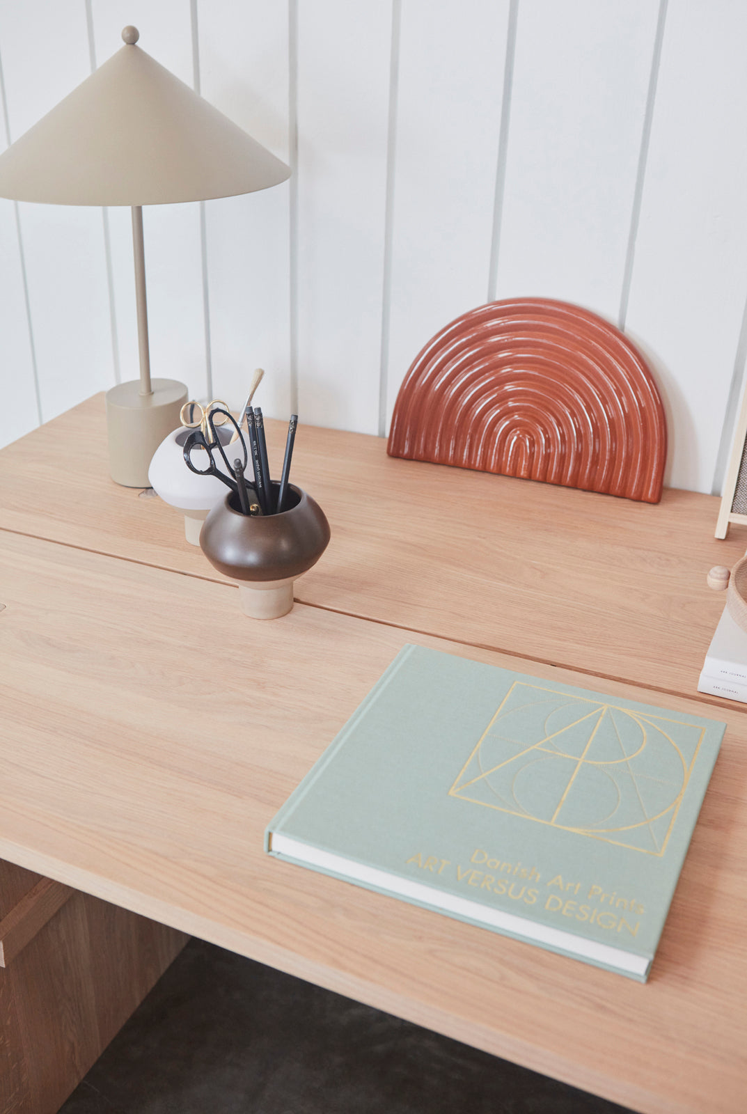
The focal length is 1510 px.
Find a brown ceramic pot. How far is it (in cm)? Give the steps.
Position in the image: (265, 549)
Edges: (219, 571), (325, 518)
Span in pixels = √((325 - 219)² + (571 - 518)²) = 119 px
True span ≈ 10.5 cm
Depth = focal length × true span / span in pixels = 1510 × 10.5 / 119 = 133.2 cm
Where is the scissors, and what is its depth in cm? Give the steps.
Position in the image: (213, 445)
Edges: (198, 402), (232, 490)
Span in pixels = √((232 - 198)² + (490 - 402)²) = 94 px
True span ≈ 9.0 cm
Depth = focal length × true span / span in pixels = 1510 × 9.0 / 94 = 144.6 cm
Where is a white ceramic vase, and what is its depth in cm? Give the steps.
Position in the image: (187, 482)
Edges: (175, 429), (198, 544)
Span in pixels = √((198 - 175)² + (544 - 429)²) = 117 px
True span ≈ 11.4 cm
Depth = focal length × true span / span in pixels = 1510 × 11.4 / 117 = 147.1 cm
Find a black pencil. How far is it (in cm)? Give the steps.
Position in the image: (256, 460)
Edges: (248, 406), (264, 514)
Span in pixels = √((264 - 248)² + (514 - 406)²) = 109 px
True span ≈ 9.8 cm
Depth = focal length × true span / span in pixels = 1510 × 9.8 / 109 = 135.8 cm
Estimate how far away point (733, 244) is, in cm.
150.5
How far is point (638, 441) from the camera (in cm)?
160.0
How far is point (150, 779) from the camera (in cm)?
120.1
